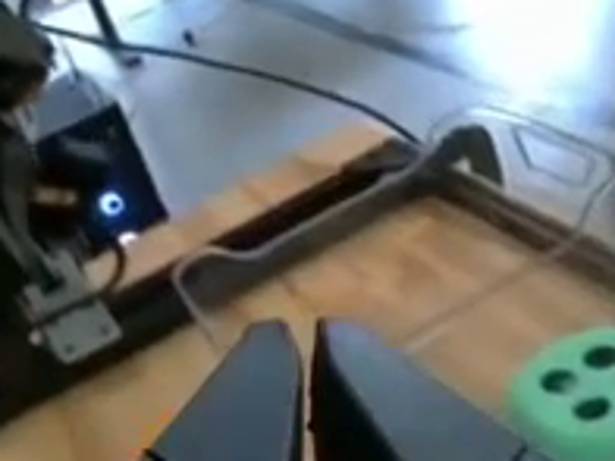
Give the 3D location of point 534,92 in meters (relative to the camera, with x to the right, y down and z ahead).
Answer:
(0.647, -0.400, 3.003)

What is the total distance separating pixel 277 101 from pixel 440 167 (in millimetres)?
2730

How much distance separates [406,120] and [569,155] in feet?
7.875

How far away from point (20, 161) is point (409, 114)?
2.682 metres

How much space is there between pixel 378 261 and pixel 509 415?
0.975 feet

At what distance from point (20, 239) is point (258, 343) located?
0.426 metres

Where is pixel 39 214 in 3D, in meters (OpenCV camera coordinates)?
(-0.157, -0.009, 0.587)

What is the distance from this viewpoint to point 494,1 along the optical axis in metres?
3.731

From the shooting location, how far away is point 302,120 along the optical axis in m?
3.376

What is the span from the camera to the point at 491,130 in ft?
2.762

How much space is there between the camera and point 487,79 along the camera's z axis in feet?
10.410

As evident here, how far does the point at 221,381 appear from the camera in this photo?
0.090 m

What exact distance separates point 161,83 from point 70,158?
3.515m

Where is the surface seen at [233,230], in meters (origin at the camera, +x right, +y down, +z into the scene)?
(-0.065, 0.000, 0.882)

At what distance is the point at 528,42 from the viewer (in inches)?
131.27

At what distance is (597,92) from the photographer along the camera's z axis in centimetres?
288.0

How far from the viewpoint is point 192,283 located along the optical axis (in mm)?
823

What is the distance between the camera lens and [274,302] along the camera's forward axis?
79.6cm
